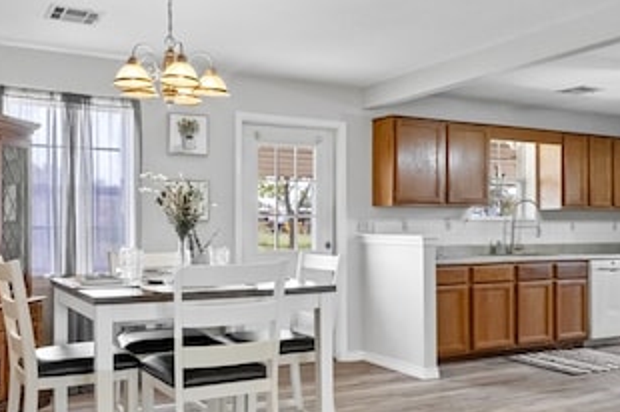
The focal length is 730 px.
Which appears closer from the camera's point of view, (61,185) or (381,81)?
(61,185)

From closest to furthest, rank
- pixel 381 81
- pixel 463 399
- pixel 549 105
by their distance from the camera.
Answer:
pixel 463 399
pixel 381 81
pixel 549 105

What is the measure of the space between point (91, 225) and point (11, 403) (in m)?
2.21

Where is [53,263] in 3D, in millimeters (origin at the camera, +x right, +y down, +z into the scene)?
(-1778, 397, 5018)

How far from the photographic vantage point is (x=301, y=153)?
622 centimetres

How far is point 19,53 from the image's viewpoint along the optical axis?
4.99m

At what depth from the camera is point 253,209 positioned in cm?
591

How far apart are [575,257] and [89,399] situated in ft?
14.7

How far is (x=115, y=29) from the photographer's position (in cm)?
454

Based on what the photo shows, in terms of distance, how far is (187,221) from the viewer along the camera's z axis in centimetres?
341

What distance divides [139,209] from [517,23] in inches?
114

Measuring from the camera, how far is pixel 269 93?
5965 millimetres

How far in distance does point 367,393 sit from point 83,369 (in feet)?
8.19

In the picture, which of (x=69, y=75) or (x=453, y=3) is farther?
(x=69, y=75)

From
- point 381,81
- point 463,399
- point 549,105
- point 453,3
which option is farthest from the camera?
point 549,105

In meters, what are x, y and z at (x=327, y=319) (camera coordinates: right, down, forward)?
(0.08, 0.52, 3.30)

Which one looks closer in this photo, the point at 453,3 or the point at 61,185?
the point at 453,3

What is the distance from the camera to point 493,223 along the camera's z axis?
724 cm

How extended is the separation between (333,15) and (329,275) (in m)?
1.51

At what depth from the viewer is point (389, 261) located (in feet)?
19.8

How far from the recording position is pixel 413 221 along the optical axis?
6739mm

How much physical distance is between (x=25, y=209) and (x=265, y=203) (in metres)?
1.96

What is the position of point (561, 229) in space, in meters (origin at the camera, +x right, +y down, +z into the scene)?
(2.65, 0.25, 7.71)
